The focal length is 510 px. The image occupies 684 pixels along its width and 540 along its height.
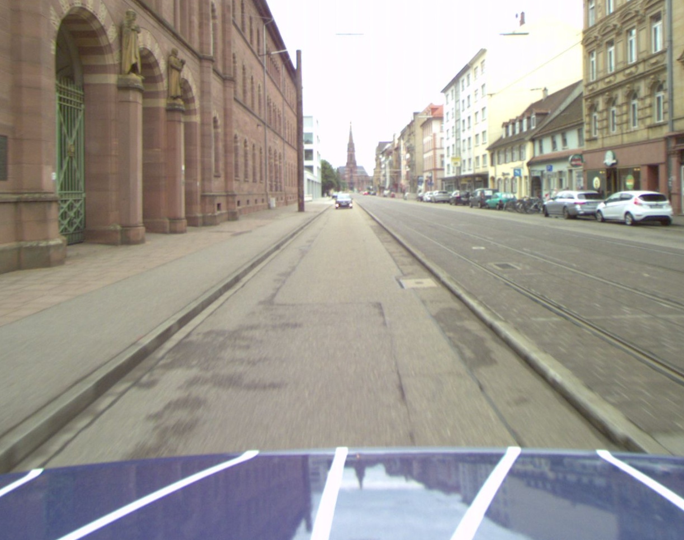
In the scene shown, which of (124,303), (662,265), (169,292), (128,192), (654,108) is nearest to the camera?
(124,303)

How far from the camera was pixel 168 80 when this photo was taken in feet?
56.2

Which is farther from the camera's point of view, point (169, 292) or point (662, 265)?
point (662, 265)

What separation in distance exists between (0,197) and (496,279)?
29.4 ft

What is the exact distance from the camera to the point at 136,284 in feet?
29.7

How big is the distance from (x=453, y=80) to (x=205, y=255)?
224 ft

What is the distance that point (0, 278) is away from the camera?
29.8ft

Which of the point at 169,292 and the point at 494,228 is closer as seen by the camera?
the point at 169,292

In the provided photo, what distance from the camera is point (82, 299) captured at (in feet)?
25.7

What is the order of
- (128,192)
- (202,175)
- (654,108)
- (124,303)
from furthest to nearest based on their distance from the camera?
(654,108) > (202,175) > (128,192) > (124,303)

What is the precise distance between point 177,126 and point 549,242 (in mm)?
12713

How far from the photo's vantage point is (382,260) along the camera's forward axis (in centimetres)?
1210

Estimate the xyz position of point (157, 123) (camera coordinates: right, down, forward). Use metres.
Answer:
(-6.36, -5.10, 17.02)

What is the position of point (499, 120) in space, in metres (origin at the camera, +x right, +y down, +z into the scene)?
(18.26, -17.43, 57.17)

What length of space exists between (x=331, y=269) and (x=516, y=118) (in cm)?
5301

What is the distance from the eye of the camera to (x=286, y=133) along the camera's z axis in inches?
2164

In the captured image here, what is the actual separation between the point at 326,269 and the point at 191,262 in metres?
3.17

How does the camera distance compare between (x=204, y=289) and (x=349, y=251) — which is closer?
(x=204, y=289)

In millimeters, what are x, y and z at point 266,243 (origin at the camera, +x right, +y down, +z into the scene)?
(-2343, -880, 15793)

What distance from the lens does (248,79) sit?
113ft

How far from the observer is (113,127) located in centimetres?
1341

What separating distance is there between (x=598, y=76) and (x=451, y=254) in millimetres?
26866

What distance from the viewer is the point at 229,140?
2562 centimetres
